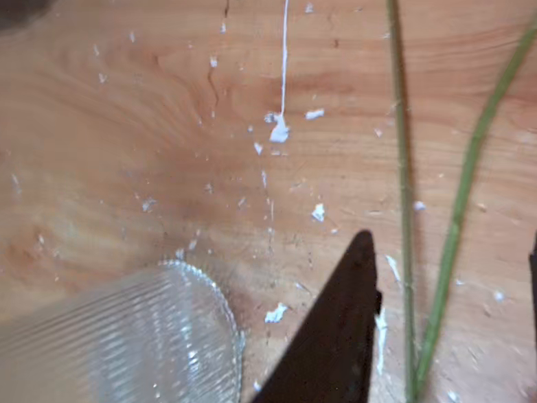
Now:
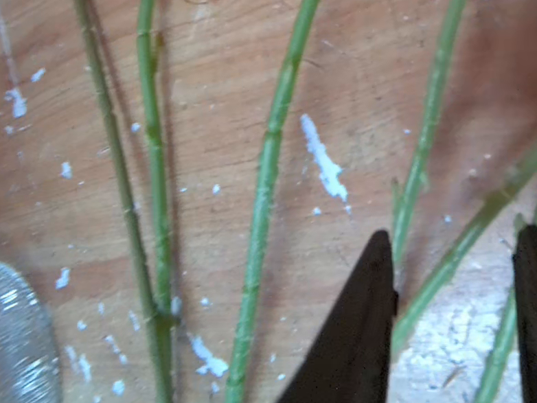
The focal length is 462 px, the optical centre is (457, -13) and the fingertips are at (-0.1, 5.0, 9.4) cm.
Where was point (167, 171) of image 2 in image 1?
[454, 260]
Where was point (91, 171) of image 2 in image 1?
[349, 224]
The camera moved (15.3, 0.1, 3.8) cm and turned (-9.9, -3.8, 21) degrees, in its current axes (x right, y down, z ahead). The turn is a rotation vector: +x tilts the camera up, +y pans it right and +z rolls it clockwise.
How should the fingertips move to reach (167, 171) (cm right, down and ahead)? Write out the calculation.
Same point in image 1: (454, 260)
Lens distortion: small
With the camera's turn undone = (454, 260) rotated by (9.9, 3.8, -21) degrees = (561, 144)
Parallax in x = 561 − 167 = 394 px
Pixels from centre = 561 − 457 = 104 px
Depth = (focal length × move right − pixels from centre × move ahead) ÷ parallax = (462 × 15.3 − 104 × 3.8) ÷ 394 = (7068.6 − 395.2) ÷ 394 = 6673.4 ÷ 394 = 16.9 cm
Right of the camera ≈ -10.6 cm
Down from the camera ≈ 6.4 cm
From the fingertips = (right, down, depth) − fingertips = (-10.6, 6.4, 16.9) − (-0.1, 5.0, 9.4) = (-10.5, 1.4, 7.5) cm
Between the fingers? no
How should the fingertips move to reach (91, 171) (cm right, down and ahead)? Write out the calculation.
Same point in image 1: (349, 224)
Lens distortion: small
With the camera's turn undone = (349, 224) rotated by (9.9, 3.8, -21) degrees = (457, 146)
Parallax in x = 457 − 91 = 366 px
Pixels from centre = 457 − 457 = 0 px
Depth = (focal length × move right − pixels from centre × move ahead) ÷ parallax = (462 × 15.3 − 0 × 3.8) ÷ 366 = (7068.6 − 0) ÷ 366 = 7068.6 ÷ 366 = 19.3 cm
Right of the camera ≈ -15.3 cm
Down from the camera ≈ 7.2 cm
From the fingertips = (right, down, depth) − fingertips = (-15.3, 7.2, 19.3) − (-0.1, 5.0, 9.4) = (-15.2, 2.2, 9.9) cm
Between the fingers? no
